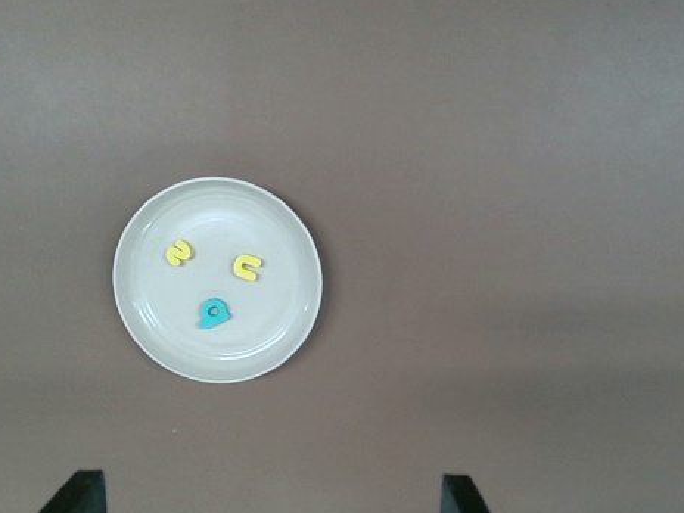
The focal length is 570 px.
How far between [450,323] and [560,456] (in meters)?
0.186

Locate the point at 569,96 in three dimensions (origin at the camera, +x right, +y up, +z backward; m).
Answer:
(0.211, 0.148, -0.543)

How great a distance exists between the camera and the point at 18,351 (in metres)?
0.566

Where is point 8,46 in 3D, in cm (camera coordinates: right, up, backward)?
(-31.3, 19.7, -52.4)

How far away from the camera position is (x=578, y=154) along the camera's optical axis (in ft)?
1.806

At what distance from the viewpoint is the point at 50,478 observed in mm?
586

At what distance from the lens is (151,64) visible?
1.737 ft

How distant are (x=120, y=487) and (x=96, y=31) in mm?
460

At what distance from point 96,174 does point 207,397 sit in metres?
0.247

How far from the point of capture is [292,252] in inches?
21.57

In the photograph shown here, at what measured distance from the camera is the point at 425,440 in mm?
586

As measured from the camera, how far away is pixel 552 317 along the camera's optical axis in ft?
1.874

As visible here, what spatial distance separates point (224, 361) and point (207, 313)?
52 millimetres

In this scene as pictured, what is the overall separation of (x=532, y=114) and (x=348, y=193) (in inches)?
7.34

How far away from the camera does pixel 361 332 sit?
1.867 feet

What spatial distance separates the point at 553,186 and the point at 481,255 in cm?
9.4

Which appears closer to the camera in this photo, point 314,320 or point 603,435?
point 314,320

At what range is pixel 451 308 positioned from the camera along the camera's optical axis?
568 millimetres

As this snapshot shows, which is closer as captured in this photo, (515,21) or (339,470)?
(515,21)

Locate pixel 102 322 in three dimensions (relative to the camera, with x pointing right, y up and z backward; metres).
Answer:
(-0.242, -0.066, -0.563)

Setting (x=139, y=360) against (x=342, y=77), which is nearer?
(x=342, y=77)
